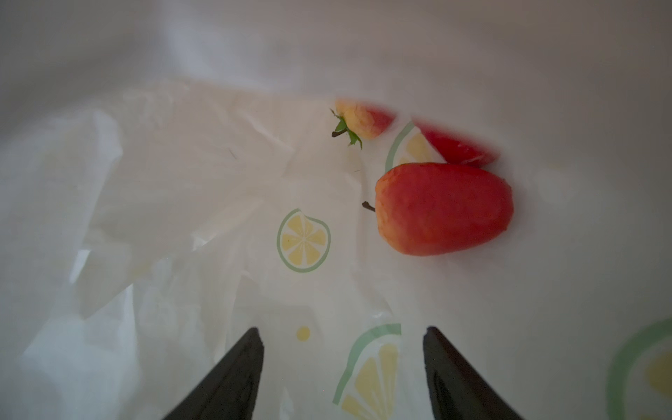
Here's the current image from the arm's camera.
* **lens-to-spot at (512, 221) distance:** 12.2 cm.
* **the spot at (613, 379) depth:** 9.0 cm.
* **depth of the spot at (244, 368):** 8.2 cm.
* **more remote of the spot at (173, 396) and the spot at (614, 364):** The spot at (173, 396).
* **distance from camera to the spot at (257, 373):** 9.3 cm.
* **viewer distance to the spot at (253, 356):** 8.9 cm.
